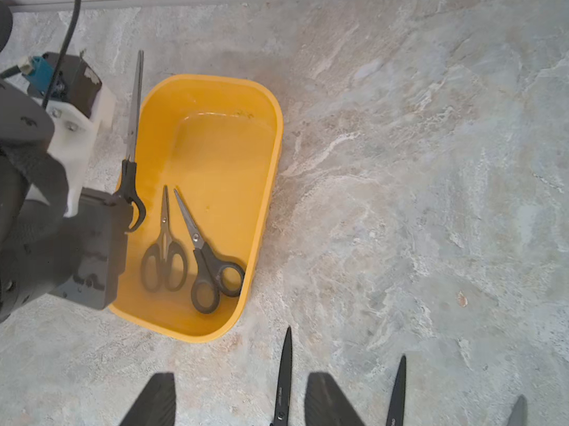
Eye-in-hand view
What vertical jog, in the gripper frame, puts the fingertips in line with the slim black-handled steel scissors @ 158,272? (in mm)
186 millimetres down
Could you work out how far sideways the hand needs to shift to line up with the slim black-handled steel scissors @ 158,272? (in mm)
99 millimetres left
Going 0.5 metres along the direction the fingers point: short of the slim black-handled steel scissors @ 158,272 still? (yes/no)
no
